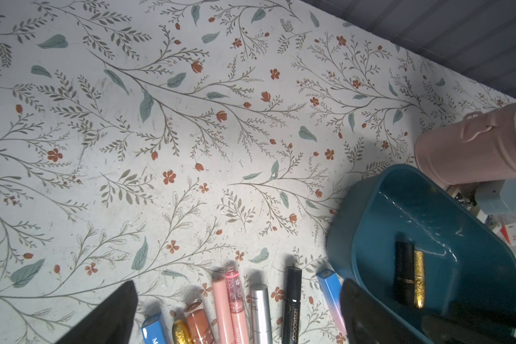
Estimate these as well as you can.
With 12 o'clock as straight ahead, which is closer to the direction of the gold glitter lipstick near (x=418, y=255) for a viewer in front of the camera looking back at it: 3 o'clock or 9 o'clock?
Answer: 9 o'clock
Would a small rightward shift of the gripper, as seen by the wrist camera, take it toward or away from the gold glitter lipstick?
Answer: Toward
